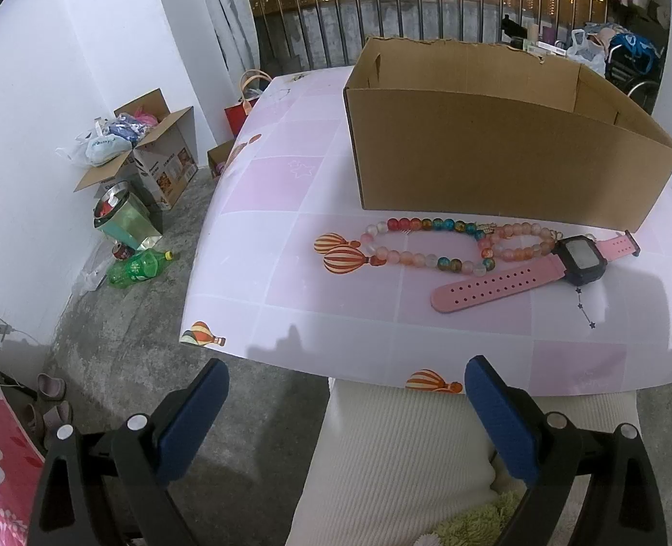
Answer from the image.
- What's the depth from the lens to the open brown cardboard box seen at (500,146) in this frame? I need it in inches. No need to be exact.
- approximately 7 in
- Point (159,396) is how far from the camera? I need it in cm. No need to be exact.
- approximately 69 cm
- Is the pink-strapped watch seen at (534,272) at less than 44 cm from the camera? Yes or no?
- yes
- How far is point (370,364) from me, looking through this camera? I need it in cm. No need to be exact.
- approximately 19 cm
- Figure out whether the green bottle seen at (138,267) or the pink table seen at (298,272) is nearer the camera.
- the pink table
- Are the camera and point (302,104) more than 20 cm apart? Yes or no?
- yes
